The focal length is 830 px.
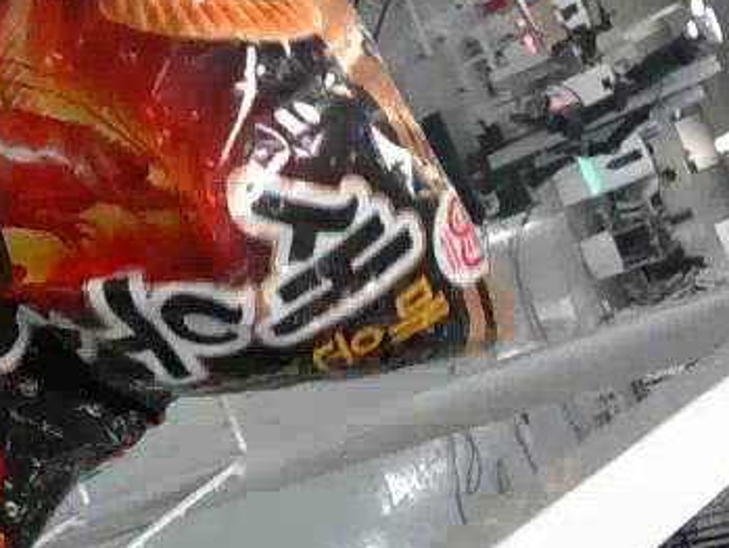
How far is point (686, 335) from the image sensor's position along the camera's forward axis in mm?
232

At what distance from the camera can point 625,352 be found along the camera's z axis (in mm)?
237

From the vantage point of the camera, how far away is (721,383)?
0.481ft

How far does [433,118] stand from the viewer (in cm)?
413.8

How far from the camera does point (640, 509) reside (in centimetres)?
12.9

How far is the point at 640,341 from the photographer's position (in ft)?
0.772

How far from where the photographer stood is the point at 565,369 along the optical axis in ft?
0.797

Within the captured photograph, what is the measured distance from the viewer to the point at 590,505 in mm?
123

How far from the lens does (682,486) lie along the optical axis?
135mm
